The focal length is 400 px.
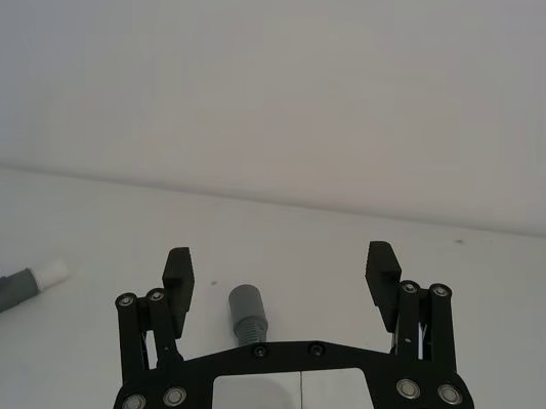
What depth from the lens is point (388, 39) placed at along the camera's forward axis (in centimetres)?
37.2

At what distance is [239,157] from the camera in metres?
0.47

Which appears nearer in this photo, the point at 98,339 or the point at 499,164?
the point at 98,339

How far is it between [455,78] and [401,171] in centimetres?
10.8

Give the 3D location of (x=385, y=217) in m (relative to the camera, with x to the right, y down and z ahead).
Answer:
(0.131, 0.016, 0.470)

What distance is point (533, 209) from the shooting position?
0.44 meters

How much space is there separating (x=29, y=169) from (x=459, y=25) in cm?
52.6

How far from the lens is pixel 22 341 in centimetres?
30.2

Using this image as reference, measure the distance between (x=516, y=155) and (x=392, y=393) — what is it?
390 mm

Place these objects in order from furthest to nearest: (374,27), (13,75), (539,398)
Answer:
(13,75) > (374,27) > (539,398)

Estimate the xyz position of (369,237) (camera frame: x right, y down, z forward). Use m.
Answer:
(0.104, 0.036, 0.438)

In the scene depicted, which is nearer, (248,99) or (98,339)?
(98,339)

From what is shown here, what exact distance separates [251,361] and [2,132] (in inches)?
20.76

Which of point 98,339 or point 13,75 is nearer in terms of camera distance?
point 98,339

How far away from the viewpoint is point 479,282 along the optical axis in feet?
1.27

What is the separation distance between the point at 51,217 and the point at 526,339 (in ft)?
1.56

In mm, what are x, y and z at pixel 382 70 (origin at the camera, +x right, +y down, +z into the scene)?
(105, -128, 389)

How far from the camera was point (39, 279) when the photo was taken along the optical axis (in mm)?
350

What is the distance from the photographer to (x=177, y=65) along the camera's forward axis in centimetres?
41.9

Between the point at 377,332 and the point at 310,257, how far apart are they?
103mm

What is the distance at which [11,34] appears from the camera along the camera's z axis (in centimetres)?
42.9

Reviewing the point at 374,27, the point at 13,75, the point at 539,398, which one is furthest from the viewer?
the point at 13,75

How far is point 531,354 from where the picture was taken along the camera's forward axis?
0.32 meters
